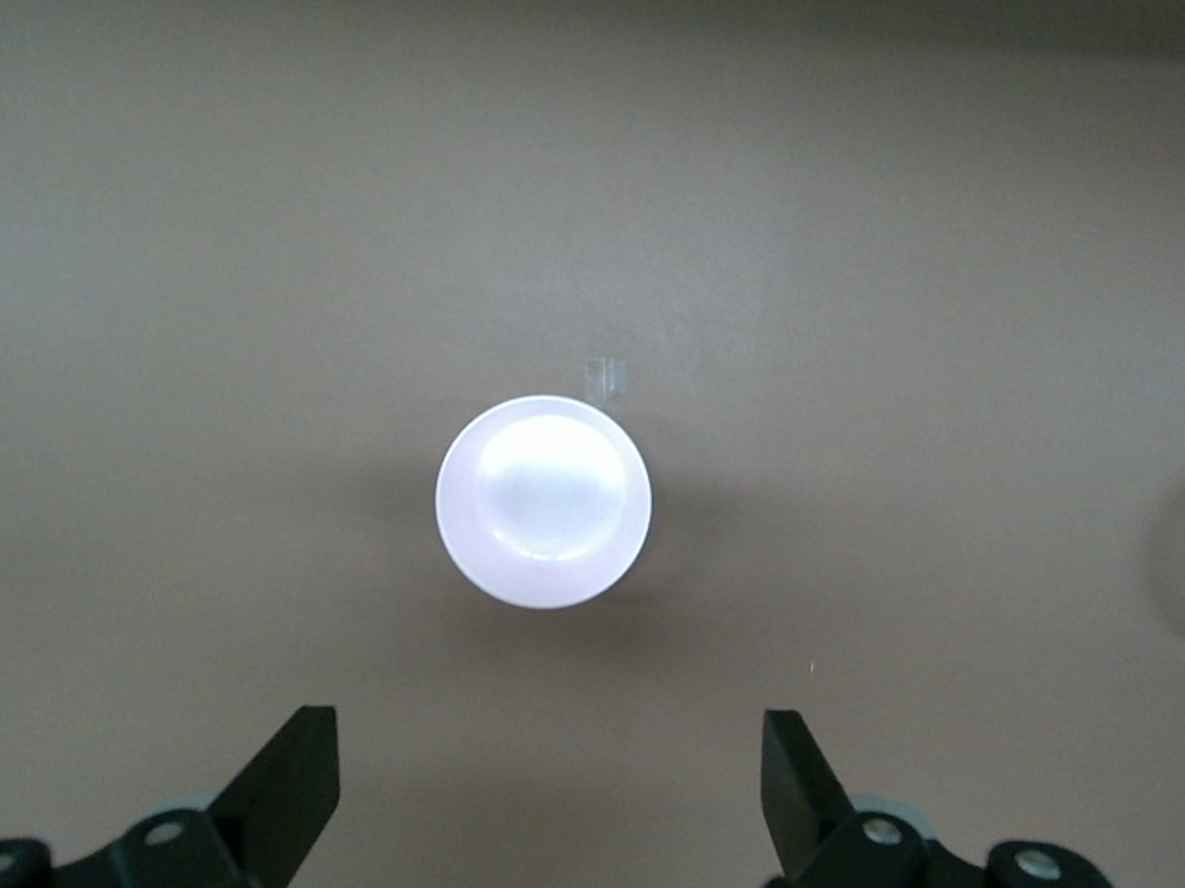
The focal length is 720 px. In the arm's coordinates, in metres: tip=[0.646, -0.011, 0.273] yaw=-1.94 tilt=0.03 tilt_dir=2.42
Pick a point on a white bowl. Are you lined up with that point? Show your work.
White bowl: pixel (545, 481)
Spot straight below the gripper: (587, 498)
Error right in the picture ≈ -0.026 m
Error up in the picture ≈ 0.011 m
Picture right, in the arm's axes = (cos(yaw), sin(yaw)) = (cos(-1.94), sin(-1.94)) = (-0.361, -0.933)
Picture up, in the arm's axes = (-sin(yaw), cos(yaw)) = (0.933, -0.361)
Move = error right × picture right + error up × picture up = -0.026 × (-0.361, -0.933) + 0.011 × (0.933, -0.361) = (0.020, 0.020) m
New position = tip + move = (0.646, -0.011) + (0.020, 0.020) = (0.666, 0.009) m
Distance to move = √(0.020² + 0.020²) = 0.028 m
Lined up (within 0.02 m)? 0.028 ≥ 0.02, so no
